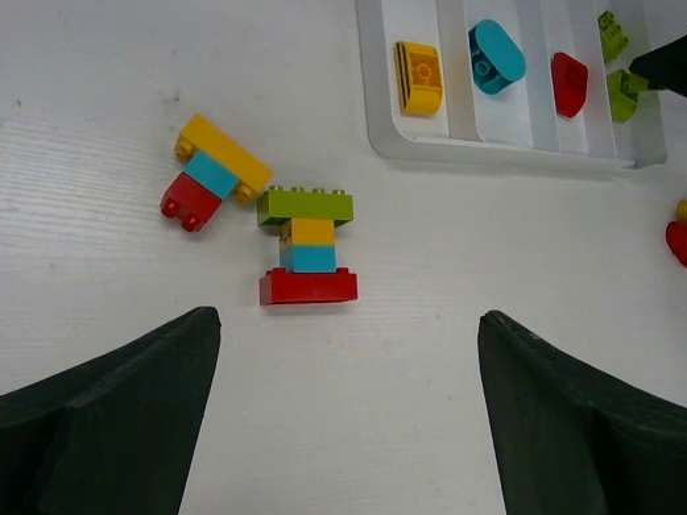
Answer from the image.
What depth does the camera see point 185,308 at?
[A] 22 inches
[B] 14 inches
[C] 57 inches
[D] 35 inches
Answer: B
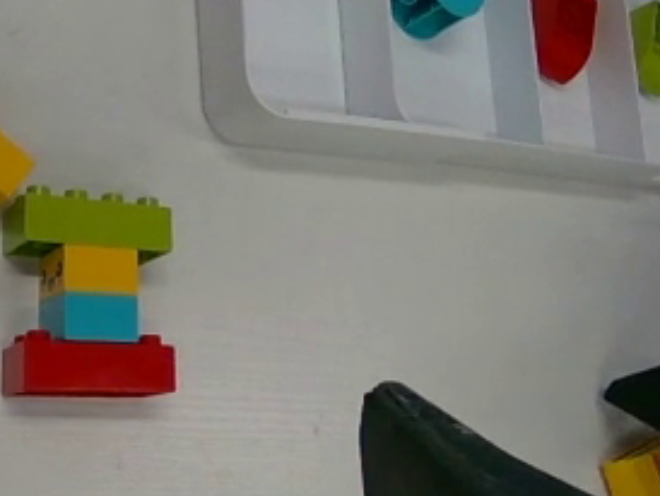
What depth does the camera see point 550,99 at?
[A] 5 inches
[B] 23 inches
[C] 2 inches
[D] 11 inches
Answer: B
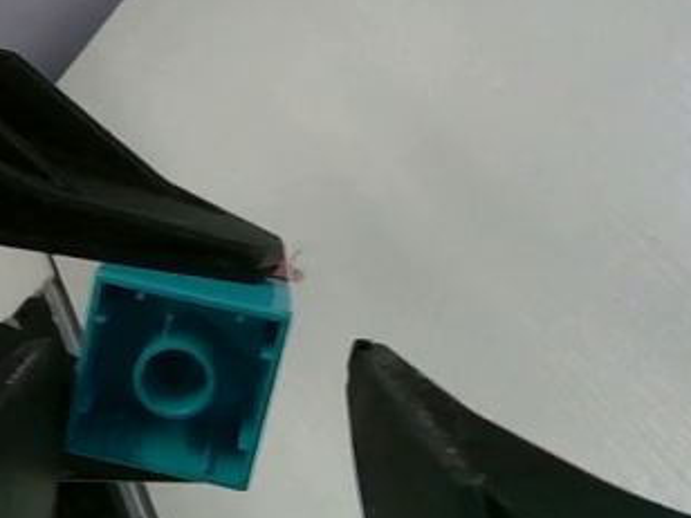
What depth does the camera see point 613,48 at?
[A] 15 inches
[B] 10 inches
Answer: A
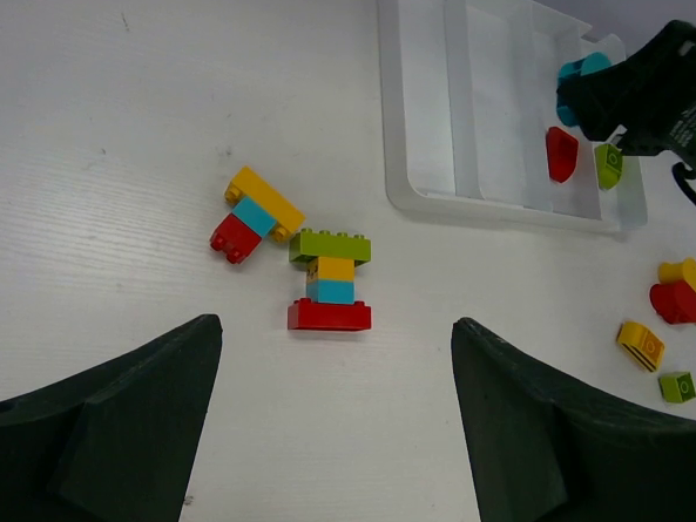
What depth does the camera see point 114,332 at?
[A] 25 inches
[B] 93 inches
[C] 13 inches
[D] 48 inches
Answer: C
